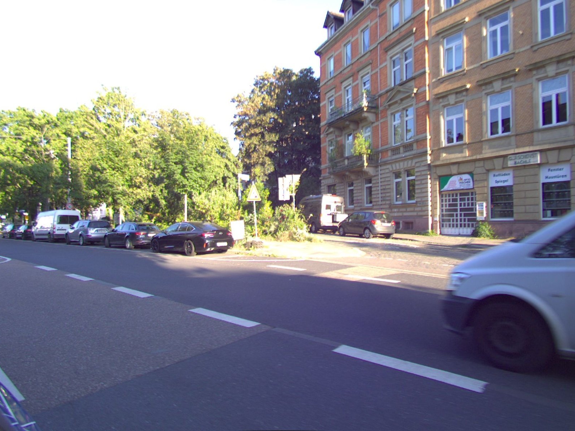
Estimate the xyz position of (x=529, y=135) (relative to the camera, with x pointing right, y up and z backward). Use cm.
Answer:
(1142, 369, -1705)

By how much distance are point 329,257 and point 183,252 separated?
6.24 meters

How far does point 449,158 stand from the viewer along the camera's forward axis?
20095mm

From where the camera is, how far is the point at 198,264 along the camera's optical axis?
10.6m

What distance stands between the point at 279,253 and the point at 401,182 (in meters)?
14.0

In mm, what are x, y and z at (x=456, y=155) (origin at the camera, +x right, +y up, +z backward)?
(9186, 3178, -19611)

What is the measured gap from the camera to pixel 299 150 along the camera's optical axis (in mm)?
37627

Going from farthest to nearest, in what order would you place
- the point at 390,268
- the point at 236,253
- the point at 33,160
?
the point at 33,160 > the point at 236,253 > the point at 390,268

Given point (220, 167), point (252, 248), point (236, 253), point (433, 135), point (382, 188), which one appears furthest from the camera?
point (220, 167)

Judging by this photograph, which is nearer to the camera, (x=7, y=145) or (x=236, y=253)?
(x=236, y=253)

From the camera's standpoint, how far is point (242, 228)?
17.0 meters

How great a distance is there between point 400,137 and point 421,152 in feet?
6.94

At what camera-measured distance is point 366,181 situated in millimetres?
27172

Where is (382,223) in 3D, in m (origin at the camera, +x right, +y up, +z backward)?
(5.38, -0.45, -20.26)

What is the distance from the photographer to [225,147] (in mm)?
31357

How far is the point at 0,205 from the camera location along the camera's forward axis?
67693mm

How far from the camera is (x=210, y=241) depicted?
14589 mm

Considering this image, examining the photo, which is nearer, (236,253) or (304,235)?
(236,253)

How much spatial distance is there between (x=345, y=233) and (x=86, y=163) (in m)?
21.4

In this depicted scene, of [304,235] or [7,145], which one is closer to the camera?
[304,235]

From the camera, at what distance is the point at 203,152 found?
2055 centimetres

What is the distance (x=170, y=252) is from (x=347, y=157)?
16905 mm

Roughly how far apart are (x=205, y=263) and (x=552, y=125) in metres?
16.4
